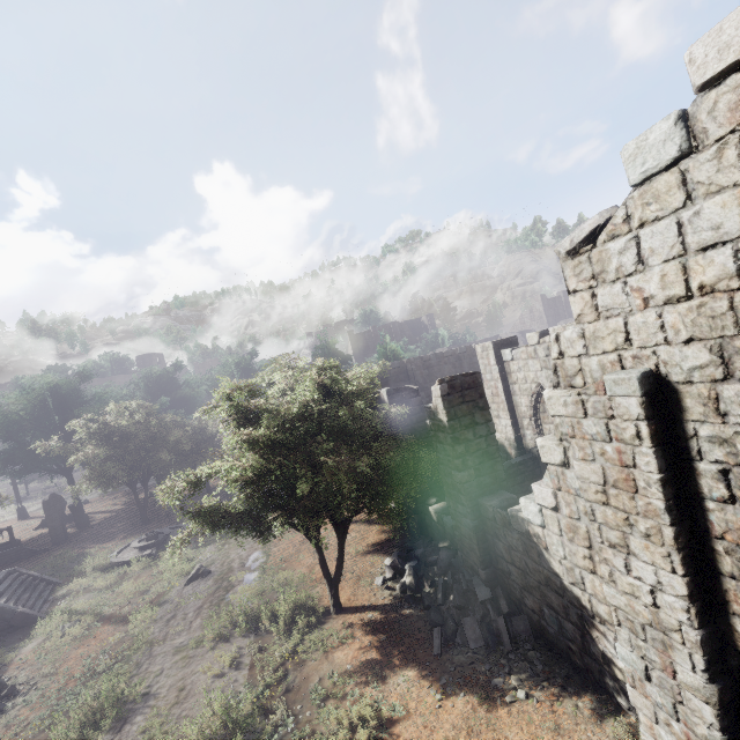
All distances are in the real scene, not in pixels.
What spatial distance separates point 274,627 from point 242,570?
4.97m

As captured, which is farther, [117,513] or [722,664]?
[117,513]

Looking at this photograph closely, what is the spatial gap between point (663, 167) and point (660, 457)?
3343mm

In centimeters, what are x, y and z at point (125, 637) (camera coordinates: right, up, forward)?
(-847, -927, 1282)

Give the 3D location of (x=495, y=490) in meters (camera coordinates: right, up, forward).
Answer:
(3.36, -3.23, 9.90)

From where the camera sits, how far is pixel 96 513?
3281 cm

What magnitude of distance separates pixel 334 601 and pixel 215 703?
370 cm

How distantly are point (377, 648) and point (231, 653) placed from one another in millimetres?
4362

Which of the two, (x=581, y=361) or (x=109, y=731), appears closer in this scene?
(x=581, y=361)

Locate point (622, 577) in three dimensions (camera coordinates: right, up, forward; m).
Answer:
(3.70, -3.04, 5.43)

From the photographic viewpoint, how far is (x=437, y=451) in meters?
10.7

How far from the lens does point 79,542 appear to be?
25.6 m

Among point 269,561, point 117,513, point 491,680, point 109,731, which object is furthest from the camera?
point 117,513

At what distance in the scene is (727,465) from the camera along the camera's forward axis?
4.13m

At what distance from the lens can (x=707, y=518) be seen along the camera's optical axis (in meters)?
4.46

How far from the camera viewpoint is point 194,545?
2028 centimetres

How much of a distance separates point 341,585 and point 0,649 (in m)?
12.6

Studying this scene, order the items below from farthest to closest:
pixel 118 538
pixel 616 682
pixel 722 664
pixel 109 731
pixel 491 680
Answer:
pixel 118 538 > pixel 109 731 > pixel 491 680 > pixel 616 682 > pixel 722 664

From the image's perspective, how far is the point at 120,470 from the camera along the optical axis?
24.5 m

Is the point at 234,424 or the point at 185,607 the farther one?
the point at 185,607

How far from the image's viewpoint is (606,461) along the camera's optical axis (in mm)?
5219

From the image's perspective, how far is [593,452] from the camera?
17.7 ft

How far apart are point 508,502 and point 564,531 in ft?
7.94
